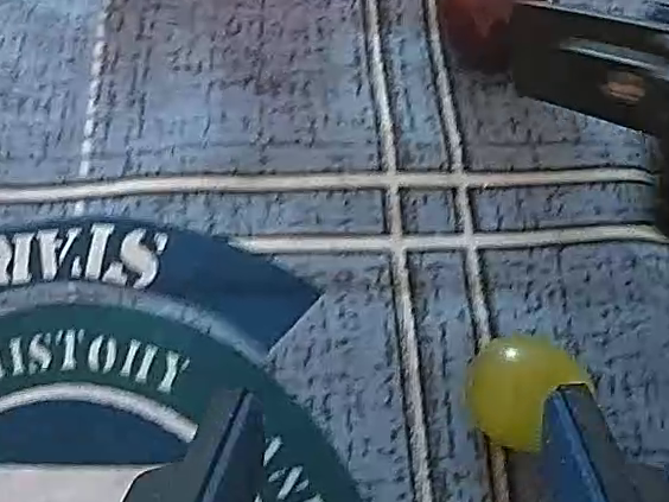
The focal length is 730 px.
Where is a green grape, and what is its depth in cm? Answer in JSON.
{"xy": [518, 370], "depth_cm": 13.2}
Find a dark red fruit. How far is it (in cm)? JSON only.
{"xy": [479, 1], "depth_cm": 16.5}
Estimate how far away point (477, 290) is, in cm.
15.3
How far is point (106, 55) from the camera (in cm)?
16.7
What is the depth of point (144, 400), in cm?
13.4
